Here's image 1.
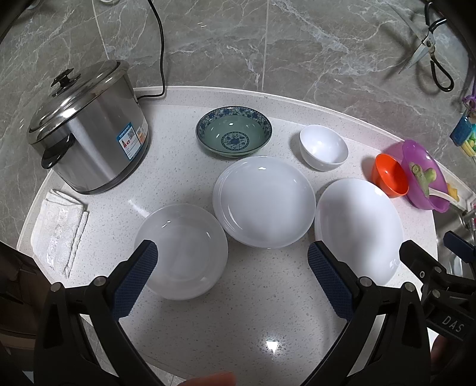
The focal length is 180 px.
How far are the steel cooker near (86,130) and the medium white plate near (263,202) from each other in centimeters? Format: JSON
{"value_cm": 36.2}

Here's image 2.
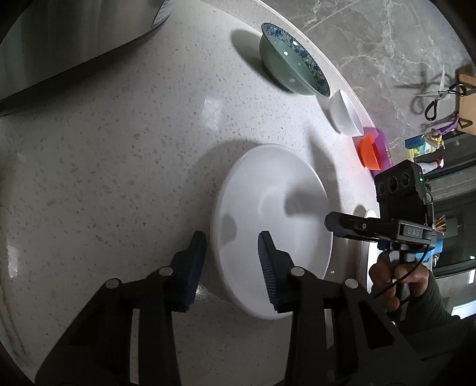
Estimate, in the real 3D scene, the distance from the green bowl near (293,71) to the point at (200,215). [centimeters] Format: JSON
{"value_cm": 22.5}

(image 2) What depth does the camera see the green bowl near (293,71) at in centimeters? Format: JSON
{"value_cm": 20.6}

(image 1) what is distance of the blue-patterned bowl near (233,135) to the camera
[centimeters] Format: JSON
{"value_cm": 43.6}

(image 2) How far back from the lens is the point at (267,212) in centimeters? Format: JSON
{"value_cm": 18.8}

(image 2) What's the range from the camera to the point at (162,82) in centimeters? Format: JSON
{"value_cm": 15.2}

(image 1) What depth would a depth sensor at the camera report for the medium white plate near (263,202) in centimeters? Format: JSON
{"value_cm": 35.1}

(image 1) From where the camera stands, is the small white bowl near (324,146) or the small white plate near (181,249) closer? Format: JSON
{"value": "small white plate"}

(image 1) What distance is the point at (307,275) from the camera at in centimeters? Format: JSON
{"value_cm": 28.8}

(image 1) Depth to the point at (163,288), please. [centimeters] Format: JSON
{"value_cm": 24.9}

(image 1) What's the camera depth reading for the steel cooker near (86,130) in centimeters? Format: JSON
{"value_cm": 22.7}

